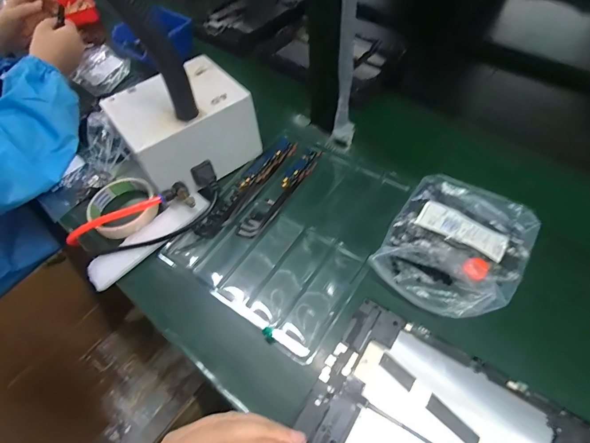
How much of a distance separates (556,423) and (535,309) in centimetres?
34.0

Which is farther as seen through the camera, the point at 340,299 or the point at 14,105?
the point at 14,105

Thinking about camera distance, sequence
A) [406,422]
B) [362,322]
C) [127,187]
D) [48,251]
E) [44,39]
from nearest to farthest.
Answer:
1. [406,422]
2. [362,322]
3. [127,187]
4. [44,39]
5. [48,251]

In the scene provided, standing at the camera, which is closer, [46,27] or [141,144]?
[141,144]

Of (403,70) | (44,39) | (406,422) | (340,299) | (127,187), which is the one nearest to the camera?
(406,422)

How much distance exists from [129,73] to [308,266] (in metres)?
0.545

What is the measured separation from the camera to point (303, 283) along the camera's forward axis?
38.5cm

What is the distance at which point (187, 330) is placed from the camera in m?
0.369

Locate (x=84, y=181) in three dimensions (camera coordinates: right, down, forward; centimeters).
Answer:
(-30.5, -5.8, 49.3)

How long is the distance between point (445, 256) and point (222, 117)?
1.014 ft

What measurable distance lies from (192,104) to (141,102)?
0.296 feet

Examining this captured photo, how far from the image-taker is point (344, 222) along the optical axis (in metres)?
0.429

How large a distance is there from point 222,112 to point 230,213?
12.6cm

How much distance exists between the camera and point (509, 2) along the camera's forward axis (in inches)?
32.94

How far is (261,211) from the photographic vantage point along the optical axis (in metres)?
0.443

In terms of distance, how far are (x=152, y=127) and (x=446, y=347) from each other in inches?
15.73

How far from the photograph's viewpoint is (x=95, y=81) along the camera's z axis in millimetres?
668

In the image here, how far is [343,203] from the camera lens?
0.449 m

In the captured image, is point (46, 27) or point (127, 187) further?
point (46, 27)

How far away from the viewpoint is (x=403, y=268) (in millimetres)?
388

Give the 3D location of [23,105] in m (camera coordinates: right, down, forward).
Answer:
(-0.400, -0.171, 0.501)

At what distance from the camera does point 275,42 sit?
67.0cm

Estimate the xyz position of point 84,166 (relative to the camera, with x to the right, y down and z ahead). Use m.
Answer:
(-0.321, -0.084, 0.519)
